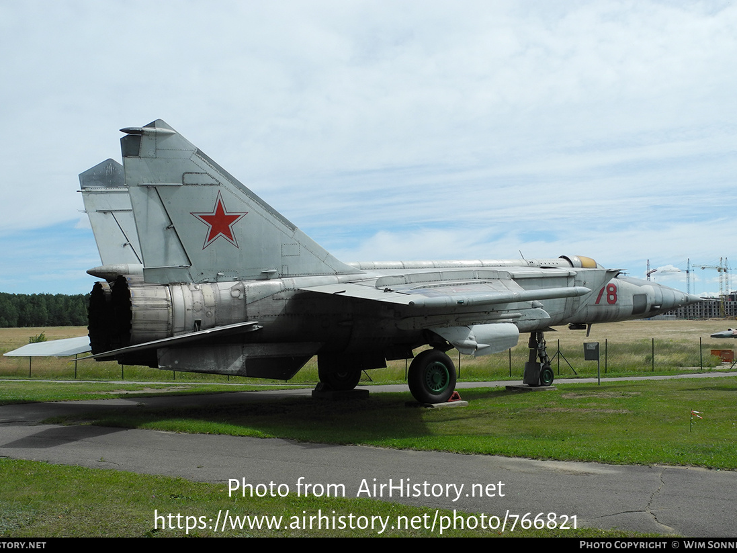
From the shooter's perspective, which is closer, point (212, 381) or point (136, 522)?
point (136, 522)

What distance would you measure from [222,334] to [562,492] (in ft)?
25.0

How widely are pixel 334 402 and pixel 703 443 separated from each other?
9.31 metres

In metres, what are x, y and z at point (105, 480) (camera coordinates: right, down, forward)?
(-3.28, 2.53, 7.67)

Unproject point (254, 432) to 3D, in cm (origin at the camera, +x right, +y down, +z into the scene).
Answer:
(-215, 296, 1171)

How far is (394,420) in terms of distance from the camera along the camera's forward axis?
13.3m

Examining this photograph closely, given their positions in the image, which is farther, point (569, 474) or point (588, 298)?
point (588, 298)

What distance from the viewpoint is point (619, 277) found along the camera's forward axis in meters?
19.9

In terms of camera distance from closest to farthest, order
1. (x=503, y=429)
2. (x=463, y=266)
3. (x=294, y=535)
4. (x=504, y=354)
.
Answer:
(x=294, y=535) < (x=503, y=429) < (x=463, y=266) < (x=504, y=354)

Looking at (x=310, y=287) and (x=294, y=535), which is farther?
(x=310, y=287)

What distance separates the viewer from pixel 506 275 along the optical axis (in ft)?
51.8

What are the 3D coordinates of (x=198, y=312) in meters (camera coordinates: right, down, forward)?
(-3.48, 0.74, 12.65)

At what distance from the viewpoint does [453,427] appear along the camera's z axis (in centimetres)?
1258

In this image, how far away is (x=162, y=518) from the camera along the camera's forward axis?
6.02 meters

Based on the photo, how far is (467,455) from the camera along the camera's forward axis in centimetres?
954

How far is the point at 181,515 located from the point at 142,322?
6.62 metres

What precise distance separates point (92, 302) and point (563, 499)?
1014 cm

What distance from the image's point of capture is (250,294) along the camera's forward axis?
1330 centimetres

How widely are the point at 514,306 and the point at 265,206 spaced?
722 cm

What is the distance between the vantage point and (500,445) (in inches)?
393

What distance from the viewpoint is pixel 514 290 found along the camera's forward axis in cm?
1497

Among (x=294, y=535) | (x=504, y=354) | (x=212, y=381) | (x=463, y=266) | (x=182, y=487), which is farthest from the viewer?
(x=504, y=354)

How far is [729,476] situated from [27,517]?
8.17 metres
